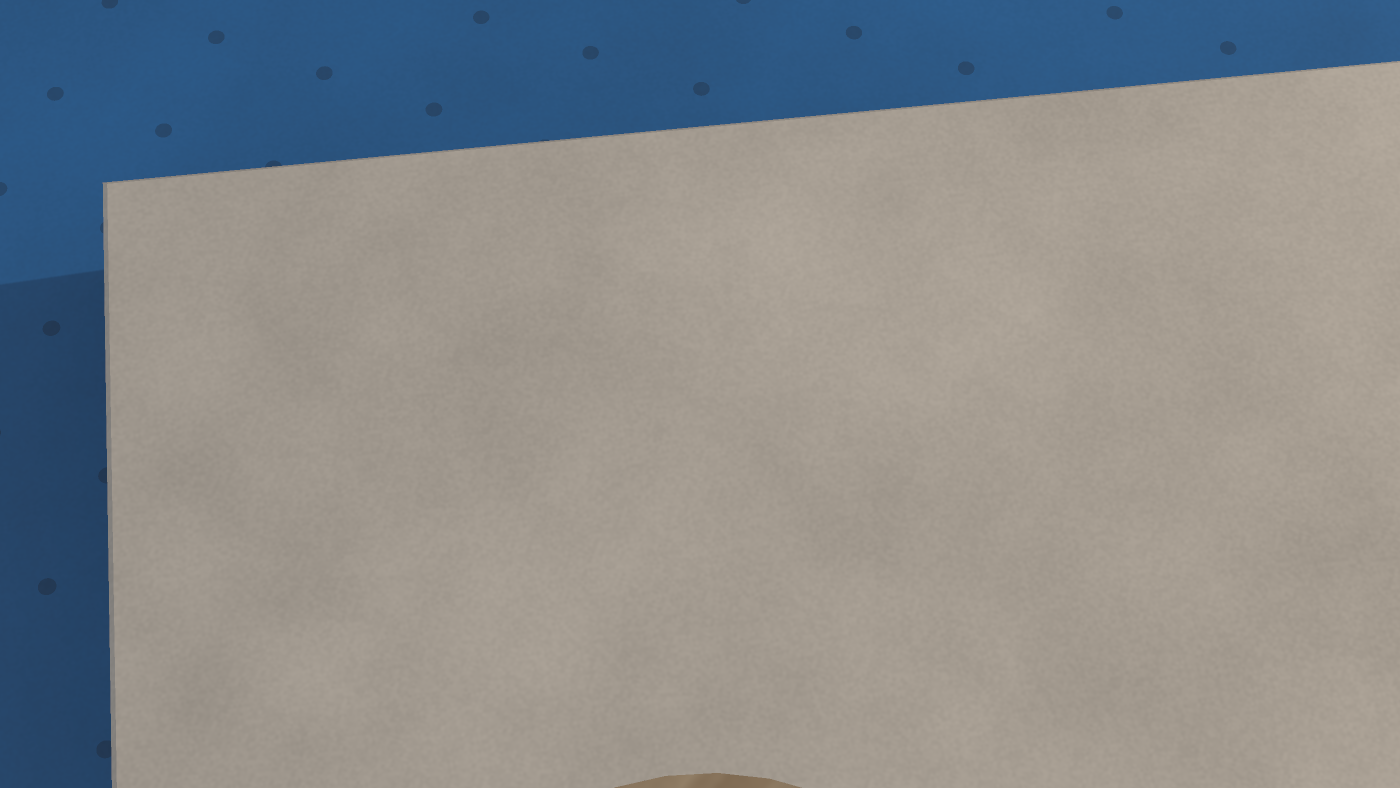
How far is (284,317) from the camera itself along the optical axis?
0.378 meters

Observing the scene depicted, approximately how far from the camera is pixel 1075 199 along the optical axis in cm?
38.8

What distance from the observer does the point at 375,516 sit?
36.4 centimetres

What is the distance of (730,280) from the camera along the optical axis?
382 millimetres

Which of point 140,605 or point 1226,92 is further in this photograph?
point 1226,92

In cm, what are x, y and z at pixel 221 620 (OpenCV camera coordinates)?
(-6.5, 3.1, 35.7)

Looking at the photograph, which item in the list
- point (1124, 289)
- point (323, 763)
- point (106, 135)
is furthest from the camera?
point (106, 135)

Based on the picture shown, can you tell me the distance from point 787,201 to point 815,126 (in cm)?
1.4

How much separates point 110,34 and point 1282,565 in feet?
0.678

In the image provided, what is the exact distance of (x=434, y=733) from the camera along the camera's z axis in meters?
0.350

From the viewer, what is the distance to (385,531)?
1.191 ft

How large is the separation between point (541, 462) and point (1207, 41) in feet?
0.461

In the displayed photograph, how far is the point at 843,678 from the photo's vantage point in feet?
1.160

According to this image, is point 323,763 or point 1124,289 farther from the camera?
point 1124,289

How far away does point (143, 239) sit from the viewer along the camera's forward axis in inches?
15.12

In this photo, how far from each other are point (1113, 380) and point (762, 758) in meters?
0.076

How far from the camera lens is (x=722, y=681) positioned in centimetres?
35.3

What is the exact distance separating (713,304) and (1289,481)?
8.5 cm

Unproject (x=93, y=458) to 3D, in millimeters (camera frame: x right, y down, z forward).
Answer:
(-91, 10, 396)

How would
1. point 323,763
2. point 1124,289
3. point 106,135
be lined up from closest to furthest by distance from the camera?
point 323,763 → point 1124,289 → point 106,135

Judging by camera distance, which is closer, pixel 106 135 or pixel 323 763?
pixel 323 763

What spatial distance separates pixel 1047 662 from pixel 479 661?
77 mm

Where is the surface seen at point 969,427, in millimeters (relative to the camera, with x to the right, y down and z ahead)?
(38, 5, 371)
